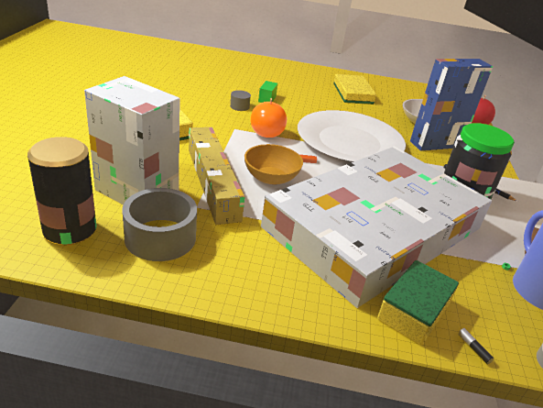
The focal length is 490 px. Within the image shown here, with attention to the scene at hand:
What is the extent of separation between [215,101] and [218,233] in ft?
1.408

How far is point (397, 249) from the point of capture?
1.972 ft

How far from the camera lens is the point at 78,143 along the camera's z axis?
58.6 cm

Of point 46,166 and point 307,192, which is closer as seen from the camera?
point 46,166

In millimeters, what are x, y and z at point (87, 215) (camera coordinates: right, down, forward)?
(-228, 15, 610)

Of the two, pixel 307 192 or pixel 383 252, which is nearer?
pixel 383 252

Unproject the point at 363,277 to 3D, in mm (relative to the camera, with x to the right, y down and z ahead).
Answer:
(105, 84, 563)

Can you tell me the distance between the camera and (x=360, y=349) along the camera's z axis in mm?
540

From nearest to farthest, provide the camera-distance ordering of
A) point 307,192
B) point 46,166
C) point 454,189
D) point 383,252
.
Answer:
point 46,166
point 383,252
point 307,192
point 454,189

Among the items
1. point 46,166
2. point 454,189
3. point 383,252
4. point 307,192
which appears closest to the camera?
point 46,166

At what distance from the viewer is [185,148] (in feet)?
2.773

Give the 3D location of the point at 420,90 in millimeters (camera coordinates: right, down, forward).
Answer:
(367, -279, 1207)

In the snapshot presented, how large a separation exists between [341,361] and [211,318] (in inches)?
5.98

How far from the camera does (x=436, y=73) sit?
2.873 ft

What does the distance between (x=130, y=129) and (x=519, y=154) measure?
8.219ft

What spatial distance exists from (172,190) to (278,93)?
0.505 metres

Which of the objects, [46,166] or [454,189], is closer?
[46,166]

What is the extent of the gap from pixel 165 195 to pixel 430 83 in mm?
533

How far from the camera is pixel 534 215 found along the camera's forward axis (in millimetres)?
668

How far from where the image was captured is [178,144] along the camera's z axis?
680 millimetres

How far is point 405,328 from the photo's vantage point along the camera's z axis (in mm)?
557

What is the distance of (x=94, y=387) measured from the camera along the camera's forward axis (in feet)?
0.791

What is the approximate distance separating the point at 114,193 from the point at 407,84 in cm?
82.5
